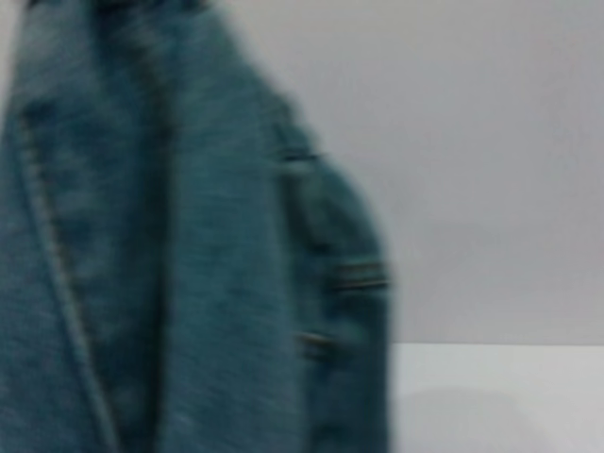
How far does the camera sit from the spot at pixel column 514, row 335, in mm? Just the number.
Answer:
418
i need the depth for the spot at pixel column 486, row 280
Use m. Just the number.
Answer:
0.405
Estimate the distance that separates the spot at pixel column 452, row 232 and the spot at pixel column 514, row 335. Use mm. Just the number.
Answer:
93
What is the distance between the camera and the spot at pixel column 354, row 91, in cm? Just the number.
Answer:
37.3
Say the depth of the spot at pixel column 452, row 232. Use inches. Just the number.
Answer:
15.6
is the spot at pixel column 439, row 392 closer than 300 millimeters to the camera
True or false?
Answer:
false
